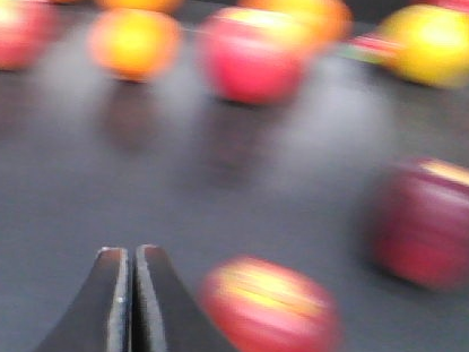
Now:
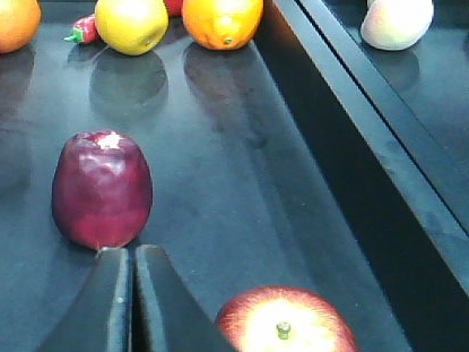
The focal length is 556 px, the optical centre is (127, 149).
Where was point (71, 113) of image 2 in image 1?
[363, 134]
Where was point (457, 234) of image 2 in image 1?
out of view
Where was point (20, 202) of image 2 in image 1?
[323, 214]
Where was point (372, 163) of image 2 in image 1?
out of view
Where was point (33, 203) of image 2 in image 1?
[336, 218]
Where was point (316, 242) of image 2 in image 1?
out of view
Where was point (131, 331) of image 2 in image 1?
on the gripper
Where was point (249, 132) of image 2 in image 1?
out of view
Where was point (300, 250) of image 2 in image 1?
out of view
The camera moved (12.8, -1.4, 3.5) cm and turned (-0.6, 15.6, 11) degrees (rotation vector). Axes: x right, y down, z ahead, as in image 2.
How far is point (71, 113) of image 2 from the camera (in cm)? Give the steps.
In image 1: (363, 134)
Lens distortion: small
With the camera's turn undone = (363, 134) rotated by (0.6, -15.6, -11) degrees = (193, 102)
Shift in x = 193 - 71 = 122 px
Pixels from centre = 193 - 127 = 66 px
Depth = (focal length * move right - pixels from centre * move ahead) / shift = (556 * 12.8 - 66 * 3.5) / 122 = (7116.8 - 231) / 122 = 6885.8 / 122 = 56.4 cm
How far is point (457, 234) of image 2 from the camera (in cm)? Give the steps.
In image 1: out of view, so can't triangulate
Depth by eye ~ 34.8 cm
